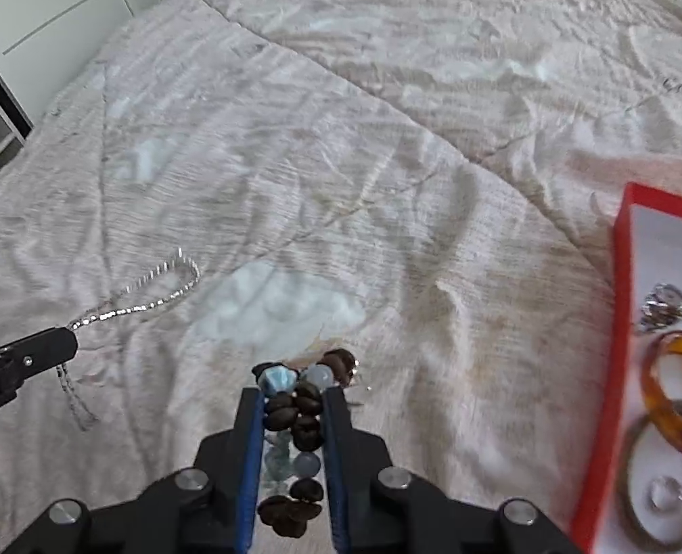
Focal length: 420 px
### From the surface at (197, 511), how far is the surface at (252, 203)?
Around 25.8 cm.

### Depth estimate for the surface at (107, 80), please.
It's roughly 68.0 cm from the lens.

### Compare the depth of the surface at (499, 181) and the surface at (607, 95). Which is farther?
The more distant is the surface at (607, 95).

